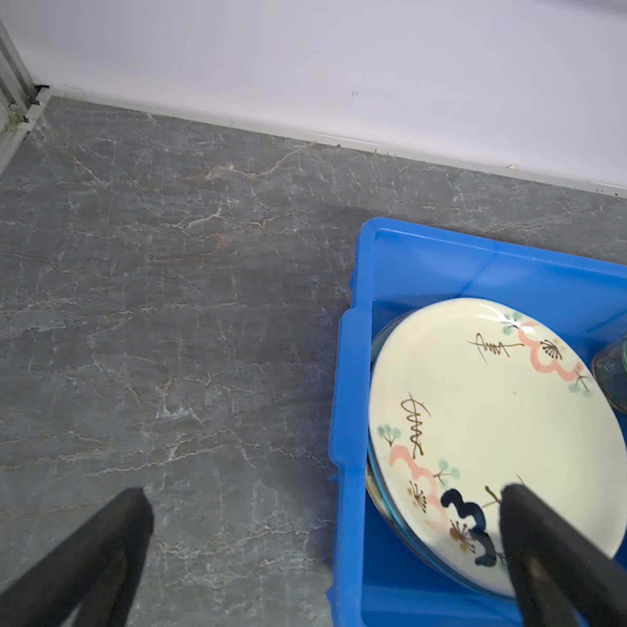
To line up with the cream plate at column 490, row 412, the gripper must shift right.
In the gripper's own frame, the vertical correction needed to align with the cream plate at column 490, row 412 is 4 in down.
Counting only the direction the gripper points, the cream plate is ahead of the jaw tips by 6 in.
